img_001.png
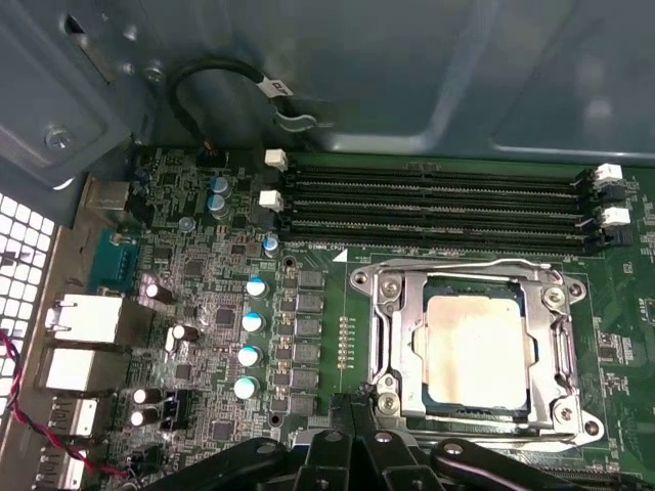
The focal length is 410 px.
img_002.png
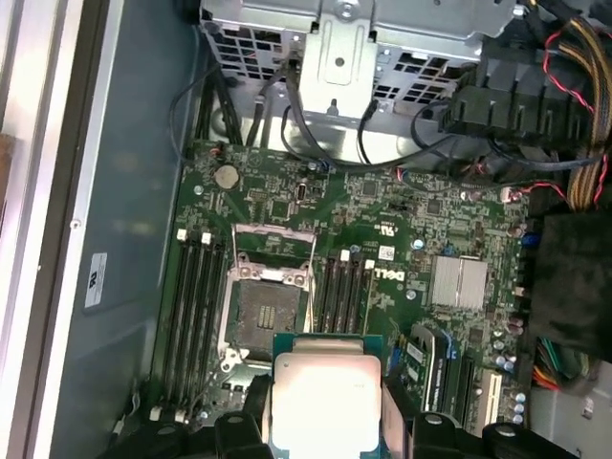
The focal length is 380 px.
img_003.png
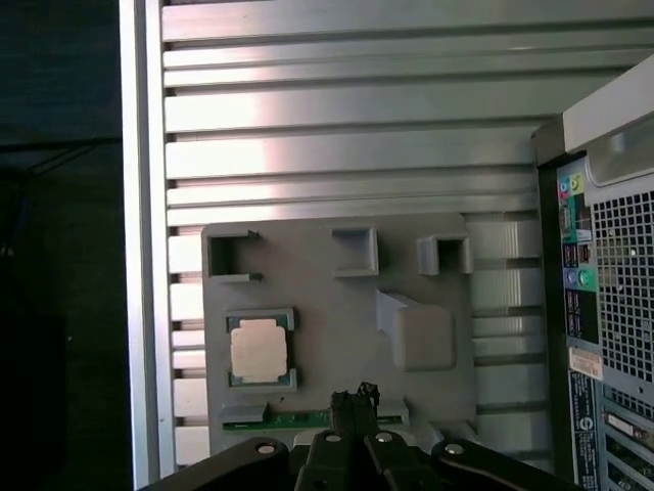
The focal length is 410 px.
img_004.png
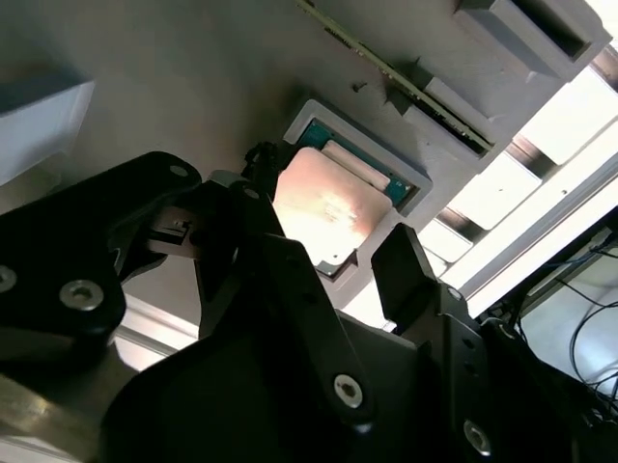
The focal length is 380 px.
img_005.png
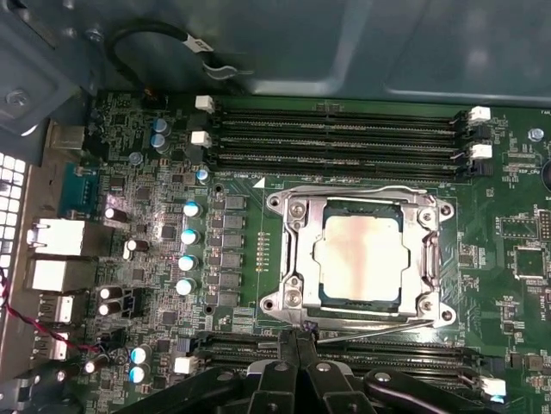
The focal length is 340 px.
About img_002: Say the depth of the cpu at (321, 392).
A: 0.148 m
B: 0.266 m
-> A
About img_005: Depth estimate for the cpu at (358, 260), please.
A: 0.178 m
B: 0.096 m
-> A
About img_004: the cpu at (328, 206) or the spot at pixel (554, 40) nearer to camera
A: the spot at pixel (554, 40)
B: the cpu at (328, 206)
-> A
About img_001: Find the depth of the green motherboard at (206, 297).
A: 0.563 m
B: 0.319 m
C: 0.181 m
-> C
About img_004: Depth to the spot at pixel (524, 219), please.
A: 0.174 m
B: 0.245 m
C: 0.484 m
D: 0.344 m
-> A
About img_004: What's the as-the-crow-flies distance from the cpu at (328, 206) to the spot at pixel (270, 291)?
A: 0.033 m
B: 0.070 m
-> B
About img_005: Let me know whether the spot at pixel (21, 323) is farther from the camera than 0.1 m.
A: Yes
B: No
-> A
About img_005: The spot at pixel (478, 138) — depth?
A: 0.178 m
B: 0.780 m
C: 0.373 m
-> A
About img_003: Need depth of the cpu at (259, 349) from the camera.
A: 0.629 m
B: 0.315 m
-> B
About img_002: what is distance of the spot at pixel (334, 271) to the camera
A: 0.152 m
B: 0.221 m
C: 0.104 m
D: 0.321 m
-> D
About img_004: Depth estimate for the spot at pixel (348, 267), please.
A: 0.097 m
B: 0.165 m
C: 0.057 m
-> B
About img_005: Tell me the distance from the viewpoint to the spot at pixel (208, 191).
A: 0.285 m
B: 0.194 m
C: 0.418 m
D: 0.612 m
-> B
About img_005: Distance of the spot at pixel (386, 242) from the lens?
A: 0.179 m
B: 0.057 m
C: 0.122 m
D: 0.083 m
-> A
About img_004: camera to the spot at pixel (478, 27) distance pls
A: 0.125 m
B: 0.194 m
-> A
